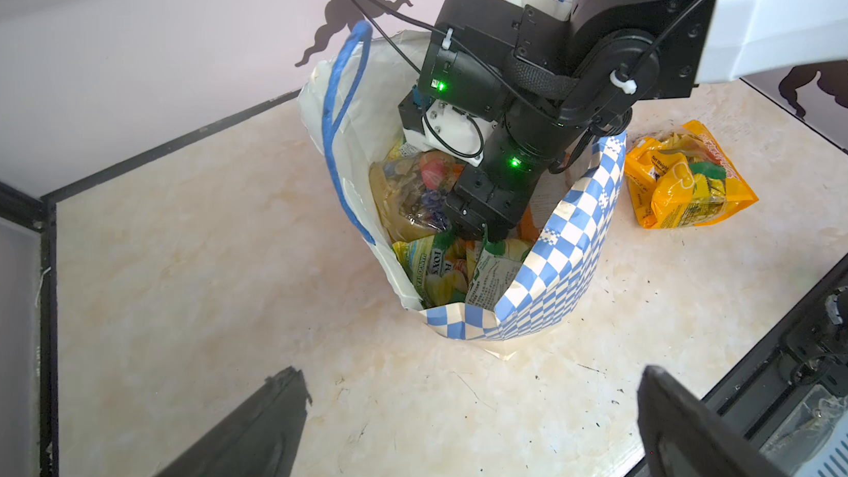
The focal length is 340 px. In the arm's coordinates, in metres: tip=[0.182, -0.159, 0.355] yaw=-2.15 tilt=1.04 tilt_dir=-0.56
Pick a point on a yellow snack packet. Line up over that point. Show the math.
Yellow snack packet: pixel (688, 187)
Going straight down, the gripper lands at: (473, 420)
Error right in the image ≈ 0.277 m
Error up in the image ≈ 0.234 m
Image right, in the arm's axes = (cos(yaw), sin(yaw)) = (cos(-2.15), sin(-2.15)) = (-0.547, -0.837)
Image up, in the arm's axes = (-sin(yaw), cos(yaw)) = (0.837, -0.547)
Move = error right * image right + error up * image up = 0.277 * (-0.547, -0.837) + 0.234 * (0.837, -0.547) = (0.044, -0.360) m
Goal = tip + move = (0.182, -0.159) + (0.044, -0.360) = (0.226, -0.519) m
Length of the move = sqrt(0.044^2 + (-0.360)^2) = 0.363 m
Lined up to begin with (within 0.02 m)? 0.363 >= 0.02, so no
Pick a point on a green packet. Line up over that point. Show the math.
Green packet: pixel (432, 257)
Going straight down, the gripper lands at: (473, 420)
Error right in the image ≈ -0.042 m
Error up in the image ≈ 0.140 m
Image right, in the arm's axes = (cos(yaw), sin(yaw)) = (cos(-2.15), sin(-2.15)) = (-0.547, -0.837)
Image up, in the arm's axes = (-sin(yaw), cos(yaw)) = (0.837, -0.547)
Move = error right * image right + error up * image up = -0.042 * (-0.547, -0.837) + 0.140 * (0.837, -0.547) = (0.140, -0.041) m
Goal = tip + move = (0.182, -0.159) + (0.140, -0.041) = (0.322, -0.200) m
Length of the move = sqrt(0.140^2 + (-0.041)^2) = 0.146 m
Lined up to begin with (within 0.02 m)? 0.146 >= 0.02, so no
